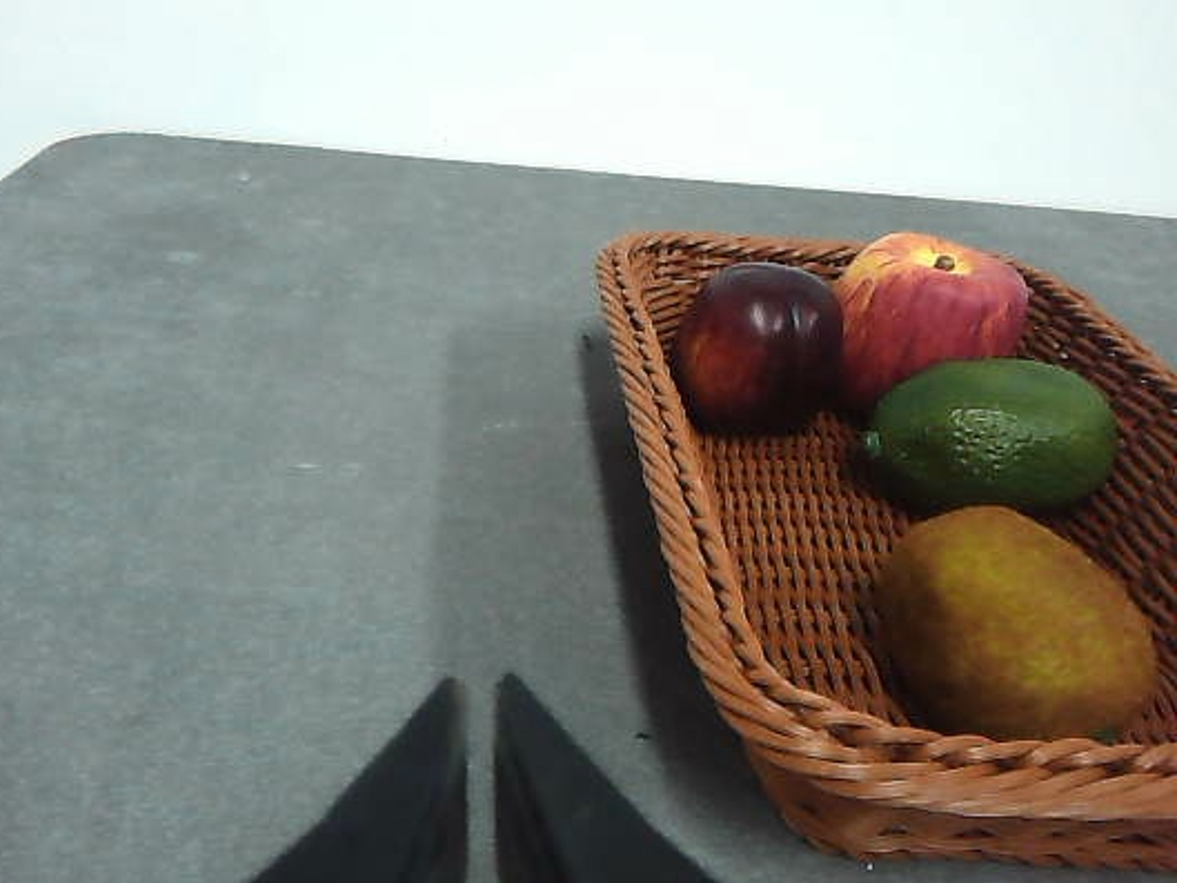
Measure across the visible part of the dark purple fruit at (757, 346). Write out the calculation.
True size ≈ 6.4 cm
Opposite edges: (757, 263), (757, 432)
Apparent size = 432 - 263 = 169 px
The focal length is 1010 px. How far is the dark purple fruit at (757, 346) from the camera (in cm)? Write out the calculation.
Depth = focal length * true size / apparent size = 1010 * 6.4 / 169 = 38.2 cm
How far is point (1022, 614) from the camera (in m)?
0.246
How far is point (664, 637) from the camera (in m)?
0.309
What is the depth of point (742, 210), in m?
0.670
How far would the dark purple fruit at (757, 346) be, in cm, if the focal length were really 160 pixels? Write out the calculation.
Depth = focal length * true size / apparent size = 160 * 6.4 / 169 = 6.1 cm
